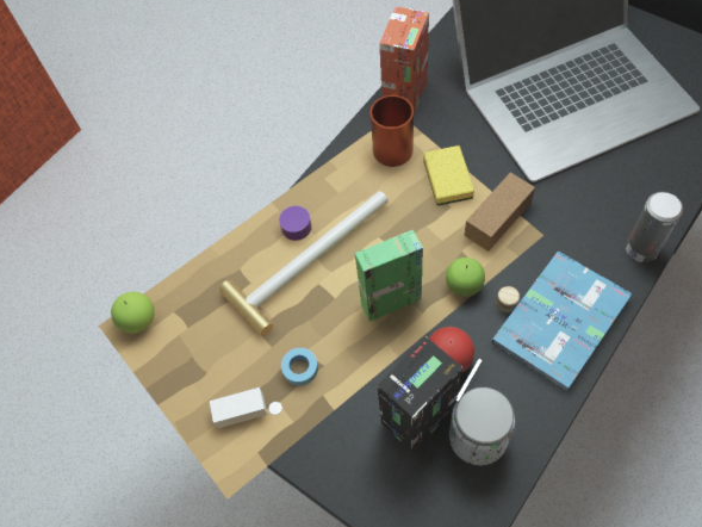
From where the picture was taken, the cylinder at (294, 223) is about 127 cm away.
The extra depth of the spot at (648, 54) over the spot at (141, 316) is 24 cm.
The box at (498, 211) has a depth from the camera of 123 cm.
In terms of distance to the camera, between the spot at (515, 202) and the spot at (673, 508) the larger belongs to the spot at (673, 508).
Seen from the camera, the spot at (679, 259) lies at a depth of 200 cm.
By my estimate, the spot at (578, 38) is 143 cm from the camera.
